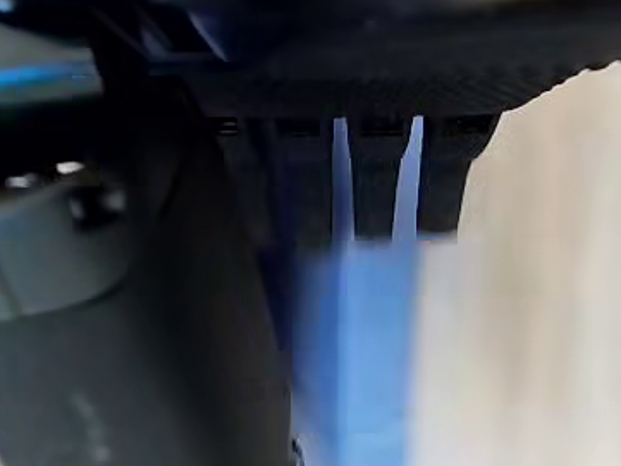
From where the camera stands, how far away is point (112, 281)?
0.169ft

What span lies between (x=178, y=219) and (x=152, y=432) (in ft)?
0.079

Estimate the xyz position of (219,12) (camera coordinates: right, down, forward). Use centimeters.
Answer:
(-0.9, -2.1, 5.3)

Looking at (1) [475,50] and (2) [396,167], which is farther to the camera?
(2) [396,167]

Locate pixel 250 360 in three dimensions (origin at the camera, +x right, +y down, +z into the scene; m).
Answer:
(-0.008, 0.017, 0.069)

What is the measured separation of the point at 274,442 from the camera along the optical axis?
76 mm

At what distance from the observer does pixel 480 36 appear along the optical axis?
56 millimetres

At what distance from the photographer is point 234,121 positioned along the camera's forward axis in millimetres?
90

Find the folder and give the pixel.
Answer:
[375, 370]

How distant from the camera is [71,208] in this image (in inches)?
1.91

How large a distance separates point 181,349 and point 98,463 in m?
0.016

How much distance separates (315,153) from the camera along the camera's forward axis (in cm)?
11.4

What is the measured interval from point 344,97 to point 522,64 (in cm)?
2.3

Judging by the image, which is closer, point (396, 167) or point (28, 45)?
point (28, 45)

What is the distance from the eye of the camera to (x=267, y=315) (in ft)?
0.257

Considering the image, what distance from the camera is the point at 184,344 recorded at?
58mm

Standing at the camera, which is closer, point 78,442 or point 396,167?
point 78,442
